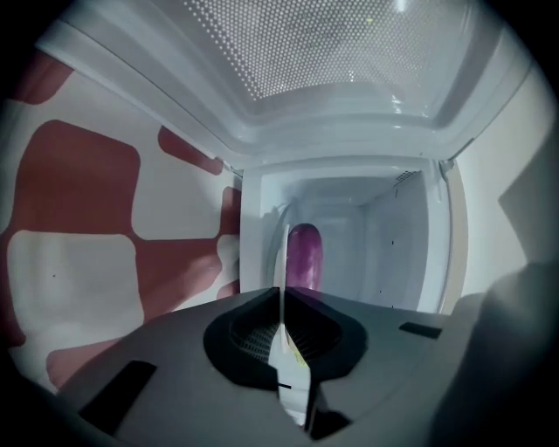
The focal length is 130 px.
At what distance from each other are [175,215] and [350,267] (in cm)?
37.3

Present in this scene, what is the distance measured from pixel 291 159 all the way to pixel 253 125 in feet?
0.146

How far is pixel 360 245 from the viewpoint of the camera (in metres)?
0.310

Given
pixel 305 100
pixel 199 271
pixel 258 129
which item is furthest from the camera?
pixel 199 271

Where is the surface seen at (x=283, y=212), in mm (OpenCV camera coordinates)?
(5, -15, 206)

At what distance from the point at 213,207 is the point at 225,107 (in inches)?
3.86

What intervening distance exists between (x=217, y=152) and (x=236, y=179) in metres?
0.060

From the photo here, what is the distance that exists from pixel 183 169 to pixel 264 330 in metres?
0.148

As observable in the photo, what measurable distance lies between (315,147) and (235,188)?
11.4 centimetres

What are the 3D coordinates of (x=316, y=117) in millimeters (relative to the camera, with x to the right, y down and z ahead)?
(25, -71, 74)

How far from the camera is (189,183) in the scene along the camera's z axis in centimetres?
10.8

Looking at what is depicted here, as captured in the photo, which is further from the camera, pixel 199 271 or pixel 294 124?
pixel 199 271

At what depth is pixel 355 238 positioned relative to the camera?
0.315m

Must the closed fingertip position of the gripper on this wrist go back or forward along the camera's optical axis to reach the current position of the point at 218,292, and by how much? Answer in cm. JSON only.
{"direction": "forward", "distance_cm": 2.8}

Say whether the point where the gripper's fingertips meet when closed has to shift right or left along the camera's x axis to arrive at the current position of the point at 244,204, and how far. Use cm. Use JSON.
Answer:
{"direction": "left", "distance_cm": 4.8}

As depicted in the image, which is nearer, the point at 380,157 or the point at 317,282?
the point at 380,157

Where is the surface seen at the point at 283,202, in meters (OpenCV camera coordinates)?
(0.005, -0.030, 0.206)

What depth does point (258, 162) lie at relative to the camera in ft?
0.410

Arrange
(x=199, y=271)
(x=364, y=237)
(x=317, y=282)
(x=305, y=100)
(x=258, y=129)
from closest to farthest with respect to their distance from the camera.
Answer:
(x=305, y=100) < (x=258, y=129) < (x=199, y=271) < (x=317, y=282) < (x=364, y=237)

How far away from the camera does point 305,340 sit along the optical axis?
71 mm

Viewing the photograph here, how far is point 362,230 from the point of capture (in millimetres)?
310

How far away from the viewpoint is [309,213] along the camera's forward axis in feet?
1.165

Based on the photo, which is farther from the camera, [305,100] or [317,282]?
[317,282]

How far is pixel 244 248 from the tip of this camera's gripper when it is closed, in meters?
0.066

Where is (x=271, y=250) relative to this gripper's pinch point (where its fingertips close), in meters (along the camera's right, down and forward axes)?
(-0.019, -0.017, 0.059)

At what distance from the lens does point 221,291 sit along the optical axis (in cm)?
14.2

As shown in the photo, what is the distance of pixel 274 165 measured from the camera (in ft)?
0.417
